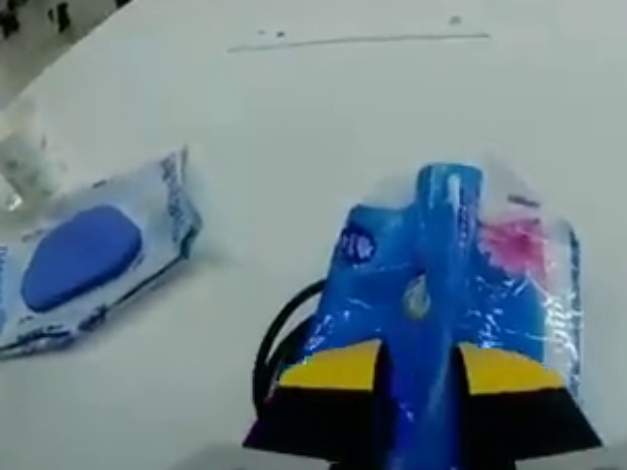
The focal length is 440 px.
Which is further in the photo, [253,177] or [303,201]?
[253,177]

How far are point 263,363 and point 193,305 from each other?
66 mm

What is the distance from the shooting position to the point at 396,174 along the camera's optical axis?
0.274 metres

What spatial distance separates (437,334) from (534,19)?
0.403 meters

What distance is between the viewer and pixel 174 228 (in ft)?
0.886

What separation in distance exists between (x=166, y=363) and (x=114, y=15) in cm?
82.9

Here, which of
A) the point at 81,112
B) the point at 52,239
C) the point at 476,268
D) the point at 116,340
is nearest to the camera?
the point at 476,268

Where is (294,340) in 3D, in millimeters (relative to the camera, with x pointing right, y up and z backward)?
(-10, -51, -209)

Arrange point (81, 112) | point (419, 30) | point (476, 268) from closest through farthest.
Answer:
point (476, 268), point (419, 30), point (81, 112)

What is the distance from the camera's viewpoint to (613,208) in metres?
0.209

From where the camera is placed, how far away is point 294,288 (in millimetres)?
238

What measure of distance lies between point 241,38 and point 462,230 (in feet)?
1.455

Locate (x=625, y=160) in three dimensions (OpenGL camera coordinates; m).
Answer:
(0.200, 0.043, -0.228)

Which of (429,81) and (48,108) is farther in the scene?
(48,108)

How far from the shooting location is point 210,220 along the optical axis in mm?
291

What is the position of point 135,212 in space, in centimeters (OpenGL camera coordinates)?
(-12.9, 1.1, -29.8)

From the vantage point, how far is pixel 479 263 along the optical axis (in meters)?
0.141

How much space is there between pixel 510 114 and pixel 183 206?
23.6 centimetres

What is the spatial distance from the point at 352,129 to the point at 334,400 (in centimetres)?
25.6

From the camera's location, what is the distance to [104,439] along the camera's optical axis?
0.202 m

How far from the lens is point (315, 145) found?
0.315m

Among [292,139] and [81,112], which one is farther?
[81,112]

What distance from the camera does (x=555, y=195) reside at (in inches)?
9.02
